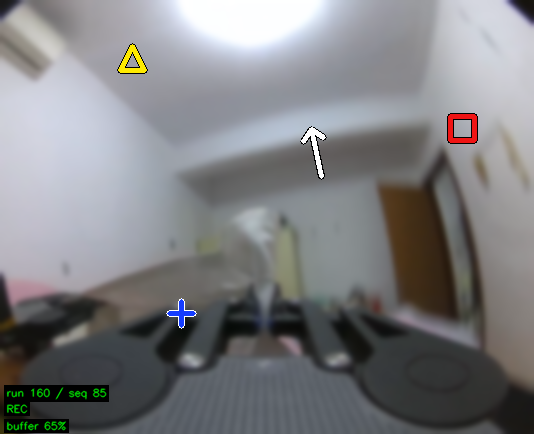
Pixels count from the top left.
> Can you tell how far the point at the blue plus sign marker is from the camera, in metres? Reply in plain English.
Seen from the camera, the point at the blue plus sign marker lies at a depth of 0.08 m.
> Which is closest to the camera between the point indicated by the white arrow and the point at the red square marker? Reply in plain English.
In this photo, of the point indicated by the white arrow and the point at the red square marker, the one closer to the camera is the point at the red square marker.
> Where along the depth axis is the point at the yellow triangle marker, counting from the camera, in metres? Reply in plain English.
The camera is separated from the point at the yellow triangle marker by 1.36 m.
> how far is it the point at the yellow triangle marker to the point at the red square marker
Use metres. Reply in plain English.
The estimated distance from the point at the red square marker to the point at the yellow triangle marker is 2.53 m.
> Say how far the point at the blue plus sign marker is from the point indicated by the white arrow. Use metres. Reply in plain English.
The distance from the point at the blue plus sign marker to the point indicated by the white arrow is 2.39 m.
